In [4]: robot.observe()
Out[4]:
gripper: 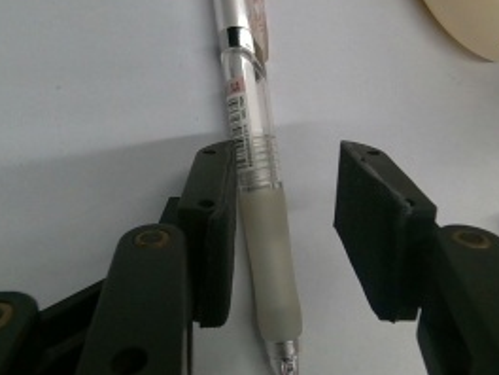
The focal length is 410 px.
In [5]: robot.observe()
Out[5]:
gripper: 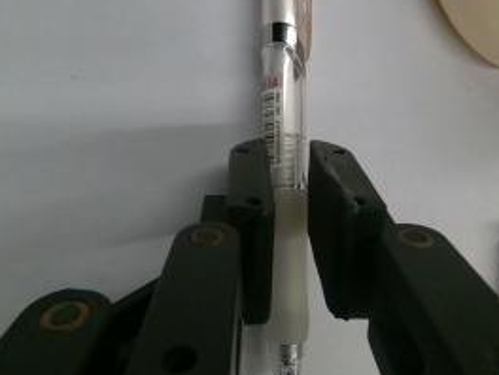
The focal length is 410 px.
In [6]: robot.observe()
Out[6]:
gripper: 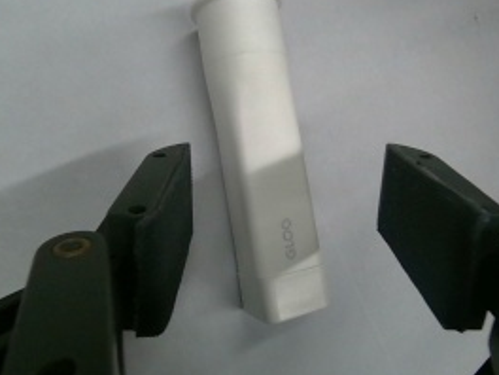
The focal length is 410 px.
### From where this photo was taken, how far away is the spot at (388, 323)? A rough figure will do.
~14 centimeters

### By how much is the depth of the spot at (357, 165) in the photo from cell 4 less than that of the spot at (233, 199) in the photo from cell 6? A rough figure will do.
3 centimeters

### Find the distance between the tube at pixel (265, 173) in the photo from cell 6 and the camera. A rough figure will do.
~11 centimeters

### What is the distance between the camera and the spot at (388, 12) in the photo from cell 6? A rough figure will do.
~16 centimeters

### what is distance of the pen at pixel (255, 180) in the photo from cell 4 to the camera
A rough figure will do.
~11 centimeters

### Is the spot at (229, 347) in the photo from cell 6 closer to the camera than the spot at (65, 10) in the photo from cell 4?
nope

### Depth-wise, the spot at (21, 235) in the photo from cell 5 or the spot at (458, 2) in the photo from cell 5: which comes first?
the spot at (21, 235) in the photo from cell 5

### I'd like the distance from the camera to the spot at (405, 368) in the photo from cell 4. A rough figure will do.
~14 centimeters

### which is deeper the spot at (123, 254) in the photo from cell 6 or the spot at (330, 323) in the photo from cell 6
the spot at (330, 323) in the photo from cell 6

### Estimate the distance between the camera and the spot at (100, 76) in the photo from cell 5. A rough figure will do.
~10 centimeters

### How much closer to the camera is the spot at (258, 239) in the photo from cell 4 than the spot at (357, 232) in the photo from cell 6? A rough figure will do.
4 centimeters

